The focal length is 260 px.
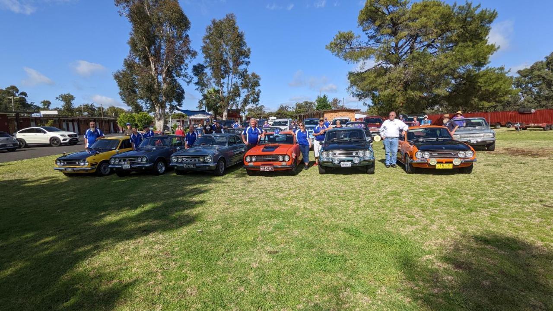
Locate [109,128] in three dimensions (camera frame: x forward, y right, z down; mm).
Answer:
(55000, -35679, -5677)

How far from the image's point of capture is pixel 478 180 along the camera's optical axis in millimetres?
6535

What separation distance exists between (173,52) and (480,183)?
102ft

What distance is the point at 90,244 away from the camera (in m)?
3.80

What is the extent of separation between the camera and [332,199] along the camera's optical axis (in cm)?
557

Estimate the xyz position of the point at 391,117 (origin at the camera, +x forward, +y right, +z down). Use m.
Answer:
(8.30, 3.71, -1.22)

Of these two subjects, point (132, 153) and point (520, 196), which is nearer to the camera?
point (520, 196)

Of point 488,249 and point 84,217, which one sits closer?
point 488,249

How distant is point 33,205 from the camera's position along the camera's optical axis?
582cm

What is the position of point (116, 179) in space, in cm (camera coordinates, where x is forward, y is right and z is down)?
(838, -521, 79)

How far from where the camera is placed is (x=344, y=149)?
7.65m

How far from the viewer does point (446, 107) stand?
103 feet

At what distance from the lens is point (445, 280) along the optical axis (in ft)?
8.87

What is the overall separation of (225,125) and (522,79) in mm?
62148

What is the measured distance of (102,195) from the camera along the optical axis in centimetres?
654

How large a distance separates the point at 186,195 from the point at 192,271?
3.53 metres

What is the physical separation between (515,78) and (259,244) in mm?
70718

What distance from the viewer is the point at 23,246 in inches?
150

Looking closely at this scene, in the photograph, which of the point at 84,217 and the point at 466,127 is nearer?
the point at 84,217

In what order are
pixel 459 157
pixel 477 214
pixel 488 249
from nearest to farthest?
pixel 488 249 → pixel 477 214 → pixel 459 157

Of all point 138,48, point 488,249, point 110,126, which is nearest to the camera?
point 488,249

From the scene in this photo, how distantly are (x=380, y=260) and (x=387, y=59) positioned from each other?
2776cm

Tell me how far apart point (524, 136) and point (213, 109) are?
3919cm
